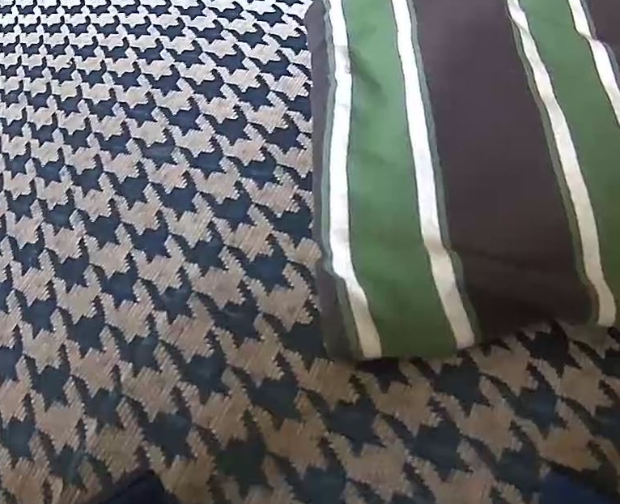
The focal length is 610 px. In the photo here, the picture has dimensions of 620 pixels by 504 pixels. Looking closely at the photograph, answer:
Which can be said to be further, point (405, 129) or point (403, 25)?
point (403, 25)

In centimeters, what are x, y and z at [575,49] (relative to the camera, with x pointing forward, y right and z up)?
(21.9, 10.5, 8.5)

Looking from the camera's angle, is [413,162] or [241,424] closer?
[241,424]

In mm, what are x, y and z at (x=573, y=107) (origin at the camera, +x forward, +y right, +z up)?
(206, 96, 56)

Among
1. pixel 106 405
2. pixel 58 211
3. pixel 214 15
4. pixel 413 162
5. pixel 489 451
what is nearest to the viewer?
pixel 489 451

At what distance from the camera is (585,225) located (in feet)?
0.602

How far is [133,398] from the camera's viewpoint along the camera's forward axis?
0.180 meters

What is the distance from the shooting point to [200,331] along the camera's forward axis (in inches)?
7.67

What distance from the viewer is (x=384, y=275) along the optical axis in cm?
18.8

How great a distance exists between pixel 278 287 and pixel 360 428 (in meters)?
0.059

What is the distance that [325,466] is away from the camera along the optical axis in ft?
0.525

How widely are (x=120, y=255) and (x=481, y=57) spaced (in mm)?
159

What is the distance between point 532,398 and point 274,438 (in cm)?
7.8

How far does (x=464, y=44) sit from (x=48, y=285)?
18.9cm

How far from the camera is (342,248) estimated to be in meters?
0.197

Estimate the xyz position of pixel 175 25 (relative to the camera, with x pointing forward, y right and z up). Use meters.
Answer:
(0.326, -0.078, 0.131)

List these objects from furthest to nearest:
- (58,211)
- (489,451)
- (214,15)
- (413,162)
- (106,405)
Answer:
(214,15)
(58,211)
(413,162)
(106,405)
(489,451)

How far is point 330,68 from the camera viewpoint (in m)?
0.255

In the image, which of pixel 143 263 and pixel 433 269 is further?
pixel 143 263

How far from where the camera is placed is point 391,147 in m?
0.217

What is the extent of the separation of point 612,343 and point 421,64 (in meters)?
0.130

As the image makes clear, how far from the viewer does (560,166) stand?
0.196 meters

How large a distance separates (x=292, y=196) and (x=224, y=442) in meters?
0.101
